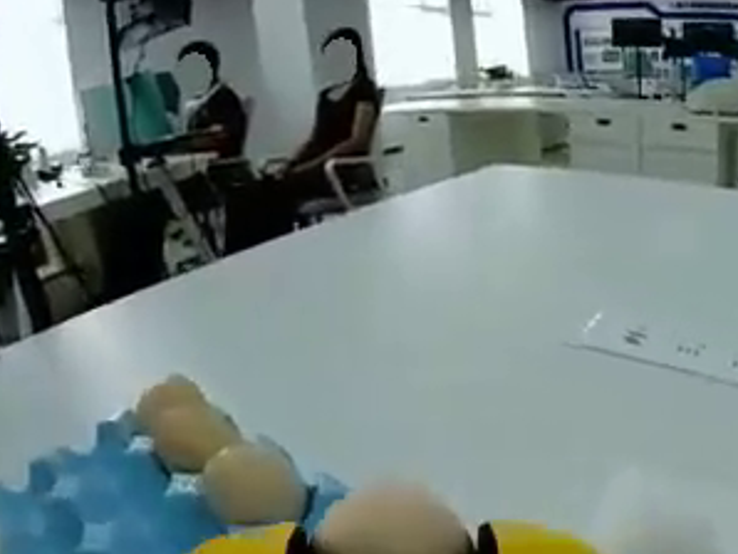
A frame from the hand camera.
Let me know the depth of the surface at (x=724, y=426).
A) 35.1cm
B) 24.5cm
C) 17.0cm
B
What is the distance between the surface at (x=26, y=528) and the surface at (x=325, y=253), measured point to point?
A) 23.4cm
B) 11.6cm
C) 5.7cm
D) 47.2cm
D
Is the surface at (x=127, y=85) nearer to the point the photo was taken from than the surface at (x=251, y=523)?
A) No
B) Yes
A
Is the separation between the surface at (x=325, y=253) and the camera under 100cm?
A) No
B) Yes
B
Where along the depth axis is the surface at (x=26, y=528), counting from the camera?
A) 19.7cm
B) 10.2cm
A
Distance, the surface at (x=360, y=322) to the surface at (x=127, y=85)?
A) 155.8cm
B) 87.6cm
A
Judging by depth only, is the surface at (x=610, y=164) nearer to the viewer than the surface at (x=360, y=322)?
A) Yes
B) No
B
